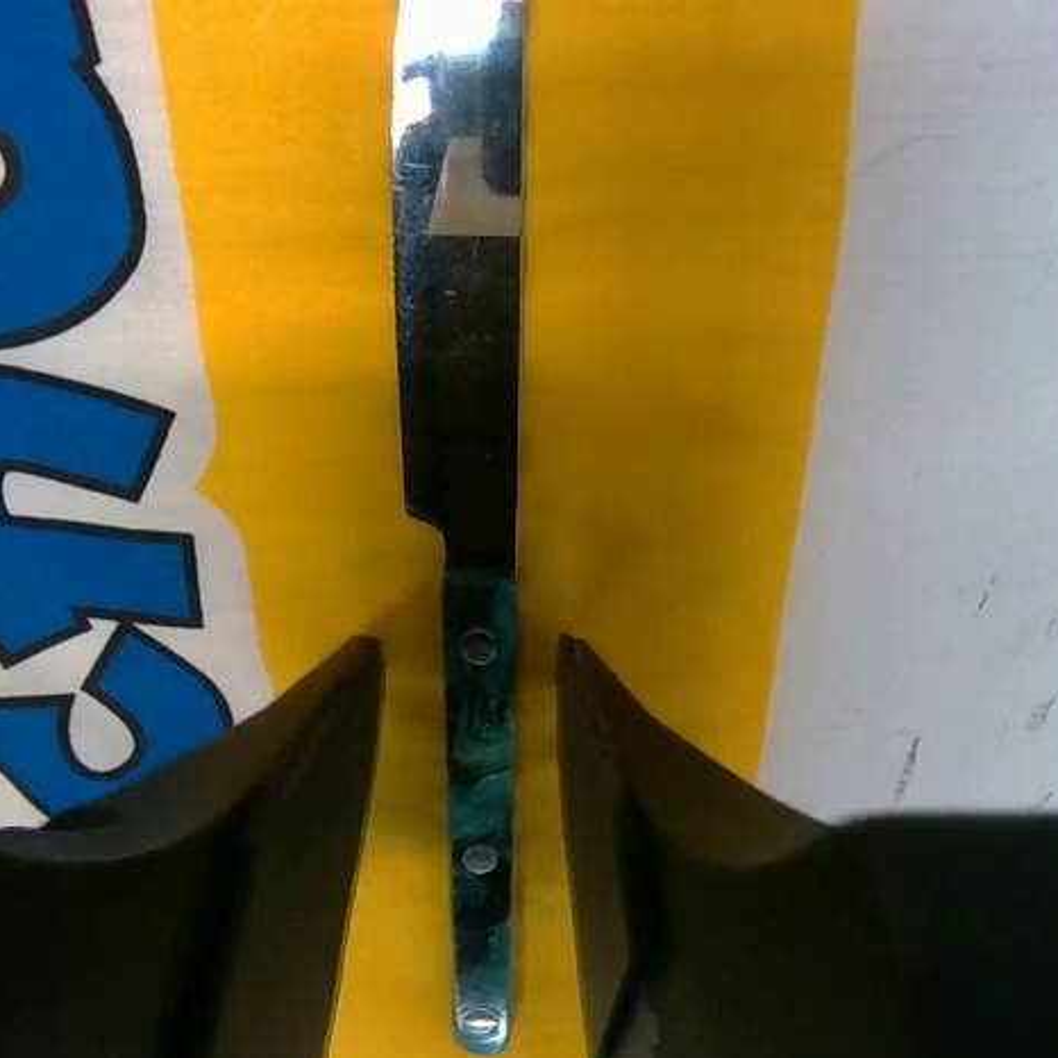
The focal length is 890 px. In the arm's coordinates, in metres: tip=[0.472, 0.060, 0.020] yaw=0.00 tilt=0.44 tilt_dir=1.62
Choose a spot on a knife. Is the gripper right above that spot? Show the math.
Knife: pixel (462, 46)
Where the gripper would land: (467, 657)
Gap right in the image ≈ 0.000 m
Gap up in the image ≈ 0.089 m
Image right, in the arm's axes = (cos(yaw), sin(yaw)) = (cos(0.00), sin(0.00)) = (1.000, 0.000)
Image up, in the arm's axes = (-sin(yaw), cos(yaw)) = (0.000, 1.000)
Move = gap right × image right + gap up × image up = 0.000 × (1.000, 0.000) + 0.089 × (0.000, 1.000) = (0.000, 0.089) m
New position = tip + move = (0.472, 0.060) + (0.000, 0.089) = (0.472, 0.149) m
Distance to move = √(0.000² + 0.089²) = 0.089 m
Lined up (within 0.02 m)? 0.089 ≥ 0.02, so no
